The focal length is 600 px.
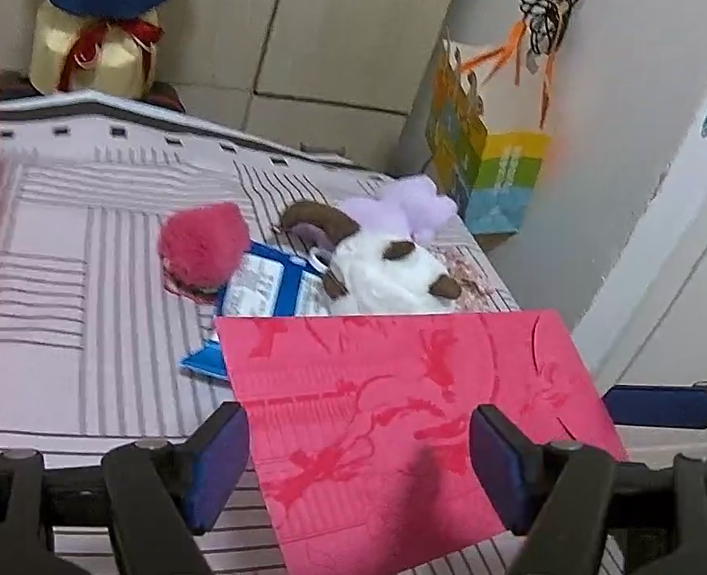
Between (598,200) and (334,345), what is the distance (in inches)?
26.48

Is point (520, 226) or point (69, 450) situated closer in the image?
point (69, 450)

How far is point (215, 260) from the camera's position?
0.354 metres

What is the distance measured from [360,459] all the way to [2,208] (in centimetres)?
33.0

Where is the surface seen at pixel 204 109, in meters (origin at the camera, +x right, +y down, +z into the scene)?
(-0.282, -0.336, 1.087)

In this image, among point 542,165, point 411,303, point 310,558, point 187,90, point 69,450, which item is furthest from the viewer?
point 187,90

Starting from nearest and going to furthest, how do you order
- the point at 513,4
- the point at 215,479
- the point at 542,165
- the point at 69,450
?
the point at 215,479 → the point at 69,450 → the point at 542,165 → the point at 513,4

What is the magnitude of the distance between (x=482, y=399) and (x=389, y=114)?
43.43 inches

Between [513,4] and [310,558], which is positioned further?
[513,4]

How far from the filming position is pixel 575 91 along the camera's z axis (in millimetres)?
811

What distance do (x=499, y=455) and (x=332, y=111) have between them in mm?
1139

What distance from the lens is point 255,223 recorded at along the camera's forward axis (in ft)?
1.474

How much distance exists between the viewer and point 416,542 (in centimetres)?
16.7

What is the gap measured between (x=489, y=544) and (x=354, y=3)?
39.89 inches

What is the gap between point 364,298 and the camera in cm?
34.3

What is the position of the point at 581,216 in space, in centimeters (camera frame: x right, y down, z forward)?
(31.6, -9.8, 79.3)

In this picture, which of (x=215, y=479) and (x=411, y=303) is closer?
(x=215, y=479)

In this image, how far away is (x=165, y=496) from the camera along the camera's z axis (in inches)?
3.33

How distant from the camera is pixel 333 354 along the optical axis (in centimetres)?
19.5

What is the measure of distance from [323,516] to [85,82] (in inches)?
31.03

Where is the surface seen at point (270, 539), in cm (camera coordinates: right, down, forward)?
(-3.8, 11.5, 25.6)

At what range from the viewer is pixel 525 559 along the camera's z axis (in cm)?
6.7

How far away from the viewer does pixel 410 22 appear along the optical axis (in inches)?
43.69
